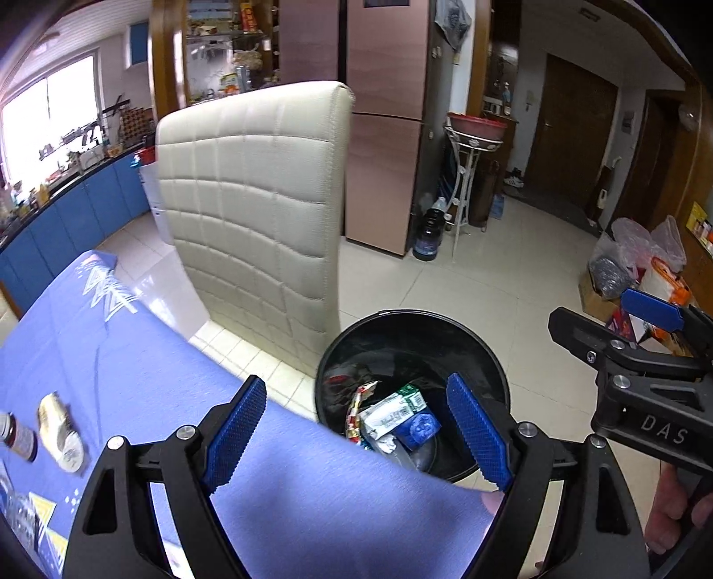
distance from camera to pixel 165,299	134.3 cm
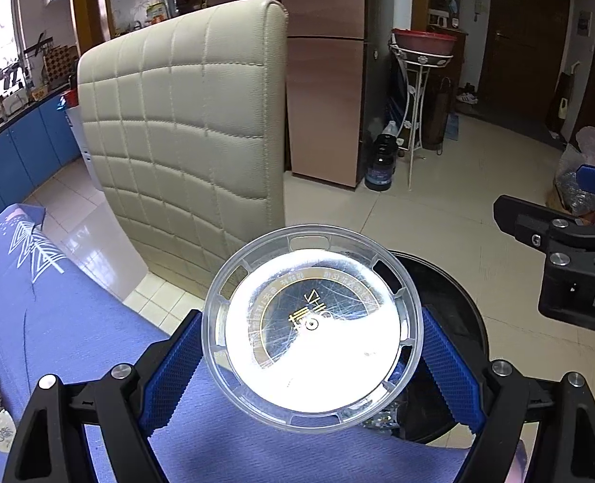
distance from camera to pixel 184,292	59.6 cm
